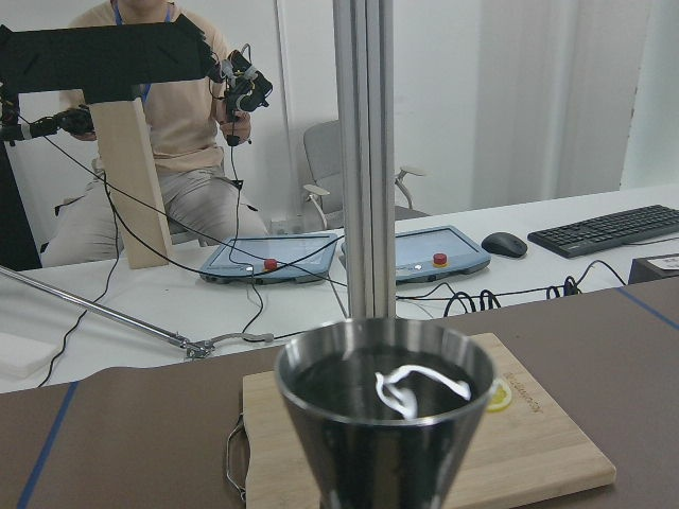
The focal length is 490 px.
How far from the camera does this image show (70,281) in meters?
1.176

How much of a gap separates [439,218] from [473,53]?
157.1cm

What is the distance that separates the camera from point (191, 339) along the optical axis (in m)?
0.911

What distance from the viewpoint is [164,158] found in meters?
1.579

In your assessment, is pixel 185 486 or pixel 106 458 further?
pixel 106 458

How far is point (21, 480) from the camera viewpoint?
491mm

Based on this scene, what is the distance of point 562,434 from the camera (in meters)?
0.485

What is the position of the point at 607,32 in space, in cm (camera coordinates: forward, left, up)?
(216.5, -117.8, 99.3)

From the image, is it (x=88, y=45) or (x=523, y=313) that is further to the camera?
(x=88, y=45)

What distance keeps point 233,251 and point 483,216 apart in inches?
27.75

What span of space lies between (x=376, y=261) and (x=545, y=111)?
7.170 ft

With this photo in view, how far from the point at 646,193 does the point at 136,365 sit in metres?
1.486

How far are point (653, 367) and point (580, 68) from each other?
2153 mm

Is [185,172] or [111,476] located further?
[185,172]

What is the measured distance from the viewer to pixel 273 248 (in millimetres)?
1198

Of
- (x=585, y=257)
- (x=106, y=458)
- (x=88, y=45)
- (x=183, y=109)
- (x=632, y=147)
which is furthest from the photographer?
(x=632, y=147)

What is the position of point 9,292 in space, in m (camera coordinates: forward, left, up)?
(1.140, 0.768, -0.081)

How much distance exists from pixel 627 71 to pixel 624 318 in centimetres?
187.6

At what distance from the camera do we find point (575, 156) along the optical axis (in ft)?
8.083

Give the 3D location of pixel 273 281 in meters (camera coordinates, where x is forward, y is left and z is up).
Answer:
(1.084, 0.147, -0.053)

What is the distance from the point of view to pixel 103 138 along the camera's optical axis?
43.16 inches

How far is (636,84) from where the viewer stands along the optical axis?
2091 millimetres

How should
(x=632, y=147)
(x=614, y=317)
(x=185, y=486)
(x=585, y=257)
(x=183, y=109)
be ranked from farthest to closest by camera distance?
(x=632, y=147) > (x=183, y=109) > (x=585, y=257) > (x=614, y=317) > (x=185, y=486)
